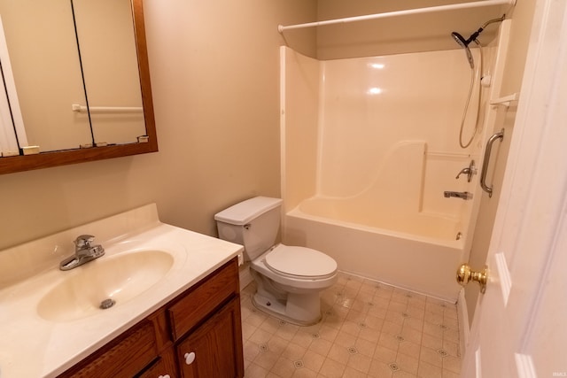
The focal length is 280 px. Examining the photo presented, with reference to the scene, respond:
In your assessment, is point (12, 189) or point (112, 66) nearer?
point (12, 189)

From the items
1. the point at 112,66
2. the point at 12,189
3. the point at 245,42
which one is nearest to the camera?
the point at 12,189

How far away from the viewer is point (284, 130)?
2.36 m

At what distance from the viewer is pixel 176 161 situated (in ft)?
4.98

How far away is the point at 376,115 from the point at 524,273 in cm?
250

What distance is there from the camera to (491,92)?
6.07 feet

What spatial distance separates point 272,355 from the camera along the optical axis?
64.7 inches

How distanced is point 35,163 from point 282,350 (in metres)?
1.51

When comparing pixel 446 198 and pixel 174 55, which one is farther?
pixel 446 198

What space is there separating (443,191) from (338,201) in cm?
98

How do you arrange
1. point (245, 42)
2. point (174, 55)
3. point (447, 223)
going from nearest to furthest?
point (174, 55) → point (245, 42) → point (447, 223)

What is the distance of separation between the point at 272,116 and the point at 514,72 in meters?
1.49

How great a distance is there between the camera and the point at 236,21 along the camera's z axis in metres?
1.79

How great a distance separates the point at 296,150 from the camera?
2.62 meters

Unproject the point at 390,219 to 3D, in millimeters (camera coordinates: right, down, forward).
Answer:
(1057, 307, 2812)

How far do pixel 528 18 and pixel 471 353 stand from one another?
1422 mm

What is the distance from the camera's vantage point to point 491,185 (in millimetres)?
1562

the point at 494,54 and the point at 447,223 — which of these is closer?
the point at 494,54

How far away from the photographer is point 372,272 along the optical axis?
2320mm

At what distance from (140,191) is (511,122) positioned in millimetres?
1720

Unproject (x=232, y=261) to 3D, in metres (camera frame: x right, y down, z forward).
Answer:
(-0.21, 0.30, 1.19)

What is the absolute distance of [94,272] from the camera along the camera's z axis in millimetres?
1070

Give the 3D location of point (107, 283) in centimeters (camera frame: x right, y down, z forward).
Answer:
(-68, 37, 110)
